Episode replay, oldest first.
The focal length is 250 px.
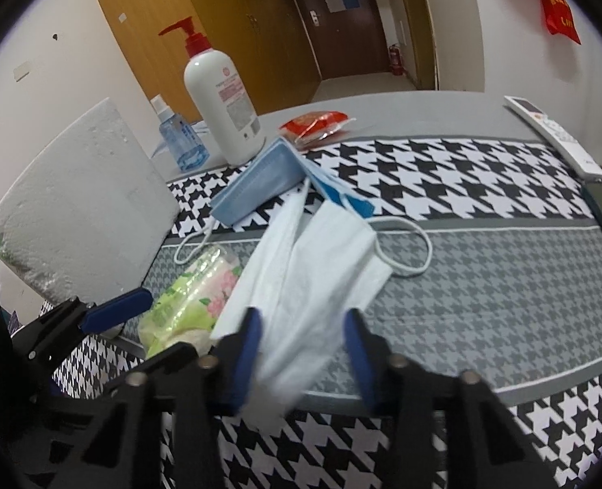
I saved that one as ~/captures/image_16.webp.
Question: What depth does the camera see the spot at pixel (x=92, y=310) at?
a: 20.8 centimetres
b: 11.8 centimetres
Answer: b

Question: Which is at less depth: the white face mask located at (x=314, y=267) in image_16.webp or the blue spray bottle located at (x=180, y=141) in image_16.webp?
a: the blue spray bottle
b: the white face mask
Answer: b

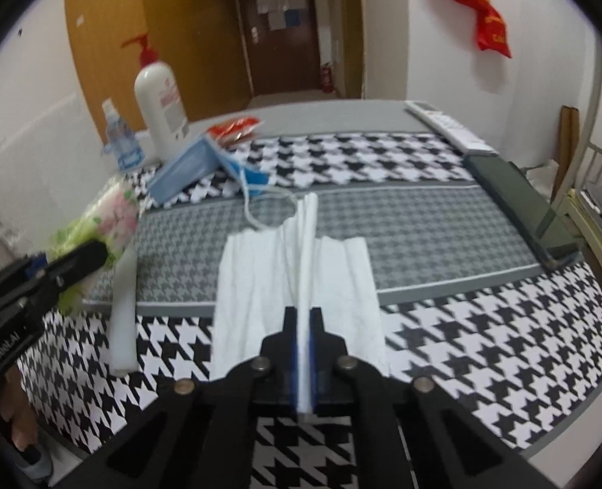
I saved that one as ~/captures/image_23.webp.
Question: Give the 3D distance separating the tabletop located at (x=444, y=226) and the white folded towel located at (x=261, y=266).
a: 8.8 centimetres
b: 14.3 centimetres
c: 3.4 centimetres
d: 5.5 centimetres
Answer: b

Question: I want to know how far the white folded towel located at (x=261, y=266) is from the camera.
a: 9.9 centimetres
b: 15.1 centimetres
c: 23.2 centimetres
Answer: b

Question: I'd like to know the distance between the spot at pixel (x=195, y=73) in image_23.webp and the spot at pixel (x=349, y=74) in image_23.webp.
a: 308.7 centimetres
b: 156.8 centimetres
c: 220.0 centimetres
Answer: b

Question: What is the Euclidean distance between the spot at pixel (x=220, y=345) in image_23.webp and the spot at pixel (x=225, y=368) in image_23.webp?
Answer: 1.4 centimetres

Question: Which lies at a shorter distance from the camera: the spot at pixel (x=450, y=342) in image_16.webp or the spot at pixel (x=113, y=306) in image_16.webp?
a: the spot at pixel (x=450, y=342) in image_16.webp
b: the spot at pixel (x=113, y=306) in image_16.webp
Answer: a

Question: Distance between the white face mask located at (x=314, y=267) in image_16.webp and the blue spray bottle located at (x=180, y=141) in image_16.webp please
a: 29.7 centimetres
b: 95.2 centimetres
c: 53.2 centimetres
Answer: a

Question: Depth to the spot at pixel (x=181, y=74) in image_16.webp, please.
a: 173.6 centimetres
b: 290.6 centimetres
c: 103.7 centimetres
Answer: c

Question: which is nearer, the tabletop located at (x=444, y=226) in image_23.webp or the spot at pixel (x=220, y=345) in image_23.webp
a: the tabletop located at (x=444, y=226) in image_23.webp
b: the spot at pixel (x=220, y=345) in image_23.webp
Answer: b

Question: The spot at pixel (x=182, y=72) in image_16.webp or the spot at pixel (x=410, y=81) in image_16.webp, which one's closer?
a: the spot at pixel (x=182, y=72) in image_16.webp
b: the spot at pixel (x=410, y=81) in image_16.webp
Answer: a

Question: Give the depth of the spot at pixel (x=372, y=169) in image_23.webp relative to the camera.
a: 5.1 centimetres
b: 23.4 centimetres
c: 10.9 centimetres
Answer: b

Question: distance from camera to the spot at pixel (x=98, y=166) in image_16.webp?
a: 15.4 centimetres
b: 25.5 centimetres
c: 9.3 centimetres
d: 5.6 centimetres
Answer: a

